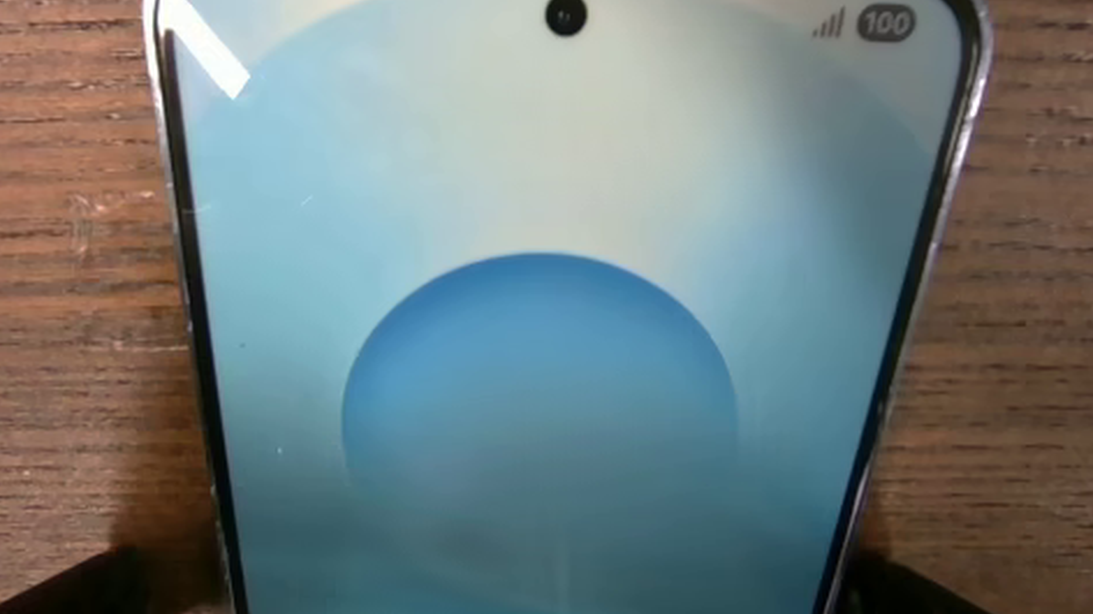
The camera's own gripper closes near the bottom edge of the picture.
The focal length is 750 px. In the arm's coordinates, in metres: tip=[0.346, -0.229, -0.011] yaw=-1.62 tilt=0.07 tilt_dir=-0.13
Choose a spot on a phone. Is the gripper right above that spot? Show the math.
Phone: at (566, 163)
Where the gripper would land: (501, 596)
Gap right in the picture ≈ 0.006 m
Gap up in the picture ≈ 0.054 m
Picture right, in the arm's axes = (cos(yaw), sin(yaw)) = (cos(-1.62), sin(-1.62)) = (-0.049, -0.999)
Picture up, in the arm's axes = (-sin(yaw), cos(yaw)) = (0.999, -0.049)
Move = gap right · picture right + gap up · picture up = 0.006 · (-0.049, -0.999) + 0.054 · (0.999, -0.049) = (0.054, -0.009) m
New position = tip + move = (0.346, -0.229) + (0.054, -0.009) = (0.400, -0.238) m
Length of the move = √(0.054² + (-0.009)²) = 0.055 m
Lined up (within 0.02 m)? 0.055 ≥ 0.02, so no
